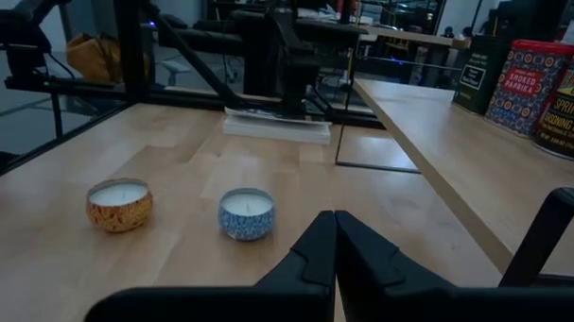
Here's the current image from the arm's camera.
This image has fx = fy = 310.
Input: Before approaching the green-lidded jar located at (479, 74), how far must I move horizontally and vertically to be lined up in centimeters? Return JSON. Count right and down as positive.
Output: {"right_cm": 19.1, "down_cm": -3.6}
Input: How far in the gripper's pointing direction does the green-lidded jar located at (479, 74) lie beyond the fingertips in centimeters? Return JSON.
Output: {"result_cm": 27.7}
